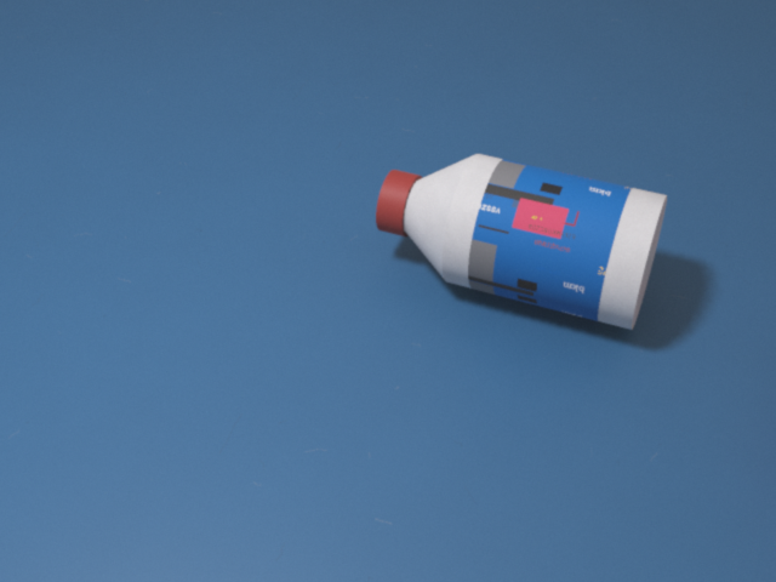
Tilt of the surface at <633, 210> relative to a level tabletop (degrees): 8
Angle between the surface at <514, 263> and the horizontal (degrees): 77
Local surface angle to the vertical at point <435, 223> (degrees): 23
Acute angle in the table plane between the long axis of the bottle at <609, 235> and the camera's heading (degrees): 68
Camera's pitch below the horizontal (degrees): 43
